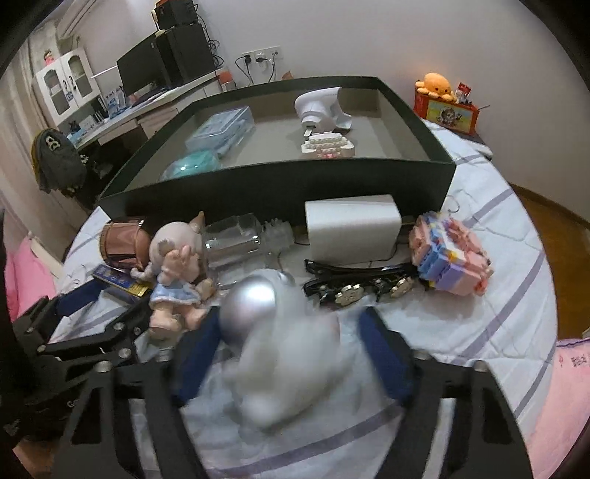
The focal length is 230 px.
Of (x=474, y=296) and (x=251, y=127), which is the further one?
(x=251, y=127)

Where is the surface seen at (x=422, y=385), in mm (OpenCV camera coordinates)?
(42, 42, 54)

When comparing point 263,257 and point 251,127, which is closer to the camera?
point 263,257

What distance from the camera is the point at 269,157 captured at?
0.218 metres

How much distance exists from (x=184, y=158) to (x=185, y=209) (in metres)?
0.087

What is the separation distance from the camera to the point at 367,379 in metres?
0.093

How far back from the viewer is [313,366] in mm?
82

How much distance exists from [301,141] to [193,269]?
18.2 cm

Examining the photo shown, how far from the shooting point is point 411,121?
146 mm

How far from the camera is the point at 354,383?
93 millimetres

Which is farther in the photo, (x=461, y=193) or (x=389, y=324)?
(x=461, y=193)

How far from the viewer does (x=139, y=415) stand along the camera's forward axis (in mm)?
90

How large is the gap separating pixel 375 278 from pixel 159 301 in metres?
0.119

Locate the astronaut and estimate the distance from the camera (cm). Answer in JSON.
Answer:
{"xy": [280, 339], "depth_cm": 8.5}

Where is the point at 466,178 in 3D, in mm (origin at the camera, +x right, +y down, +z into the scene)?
(166, -69, 159)

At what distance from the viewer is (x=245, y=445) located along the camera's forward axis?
8.1 cm

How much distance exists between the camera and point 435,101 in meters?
0.720

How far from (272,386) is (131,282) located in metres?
0.125
